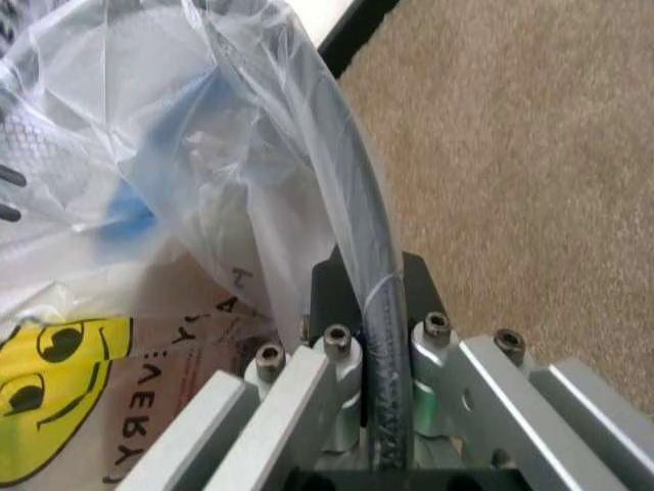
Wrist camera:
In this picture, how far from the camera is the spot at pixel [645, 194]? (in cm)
It's roughly 26.8 cm from the lens.
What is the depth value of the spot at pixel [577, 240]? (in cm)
28.6 cm or so.
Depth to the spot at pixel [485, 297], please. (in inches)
Around 12.5 in.
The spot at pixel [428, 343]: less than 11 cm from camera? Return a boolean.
true
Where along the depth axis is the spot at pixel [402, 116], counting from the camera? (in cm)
Around 40.9 cm.
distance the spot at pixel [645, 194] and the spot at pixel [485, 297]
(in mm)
Just about 137 mm.
